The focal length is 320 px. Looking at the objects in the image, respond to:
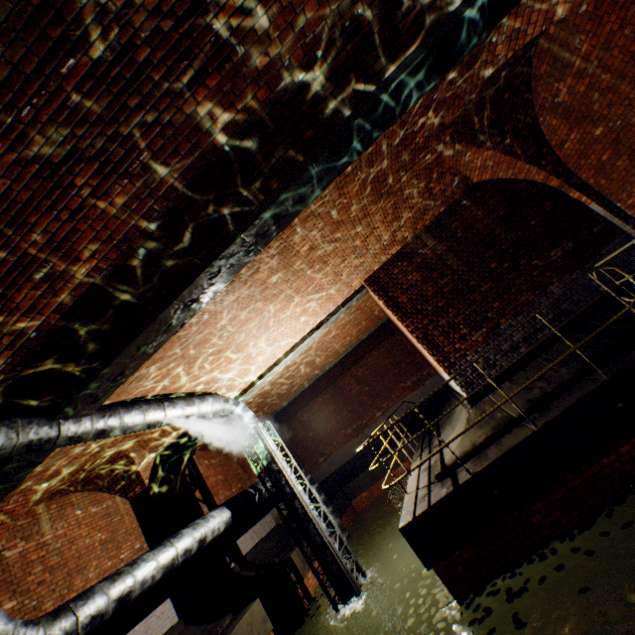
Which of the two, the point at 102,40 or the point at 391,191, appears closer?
the point at 102,40

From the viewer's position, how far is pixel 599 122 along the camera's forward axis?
575cm

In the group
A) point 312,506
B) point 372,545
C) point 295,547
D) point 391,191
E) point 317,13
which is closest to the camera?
point 317,13

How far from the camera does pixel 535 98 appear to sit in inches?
254

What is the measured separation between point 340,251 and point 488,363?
4.22 m

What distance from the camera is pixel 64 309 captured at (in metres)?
3.70

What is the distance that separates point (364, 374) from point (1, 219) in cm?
1671

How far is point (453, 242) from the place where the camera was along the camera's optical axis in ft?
26.0

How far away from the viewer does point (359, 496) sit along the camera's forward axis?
1496 cm

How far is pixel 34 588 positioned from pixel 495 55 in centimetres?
1296

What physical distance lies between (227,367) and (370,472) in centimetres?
1027

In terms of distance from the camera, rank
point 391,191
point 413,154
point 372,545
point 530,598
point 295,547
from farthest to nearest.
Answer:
1. point 372,545
2. point 295,547
3. point 391,191
4. point 413,154
5. point 530,598

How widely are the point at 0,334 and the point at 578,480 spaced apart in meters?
7.71

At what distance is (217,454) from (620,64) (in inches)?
623

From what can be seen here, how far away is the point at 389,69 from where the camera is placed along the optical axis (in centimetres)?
368

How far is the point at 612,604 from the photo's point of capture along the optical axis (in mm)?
4289

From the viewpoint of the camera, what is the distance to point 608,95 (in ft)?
17.4

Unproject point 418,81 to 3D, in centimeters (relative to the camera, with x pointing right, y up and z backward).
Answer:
(123, 288, -388)

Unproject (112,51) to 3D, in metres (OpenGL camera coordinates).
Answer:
(-1.54, 2.01, -2.39)

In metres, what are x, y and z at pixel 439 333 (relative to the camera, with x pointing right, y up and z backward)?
(2.94, -0.40, -7.68)

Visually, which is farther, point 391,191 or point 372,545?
point 372,545

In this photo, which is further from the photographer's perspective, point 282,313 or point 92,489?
point 92,489

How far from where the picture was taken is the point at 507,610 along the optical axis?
465 centimetres
